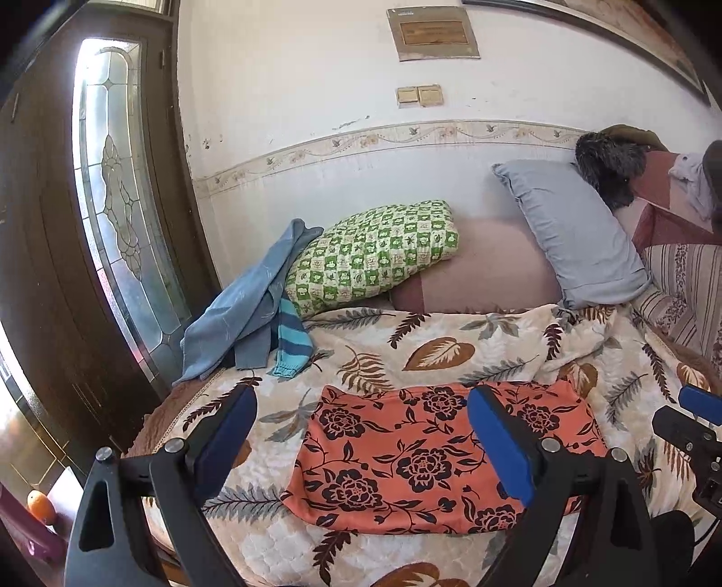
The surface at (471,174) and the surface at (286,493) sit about 1.069 m from each other.
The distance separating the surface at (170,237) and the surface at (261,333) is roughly 0.685 m.
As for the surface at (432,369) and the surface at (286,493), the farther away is the surface at (432,369).
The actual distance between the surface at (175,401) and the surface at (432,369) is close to 0.603 m.
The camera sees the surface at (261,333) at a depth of 0.679 m.
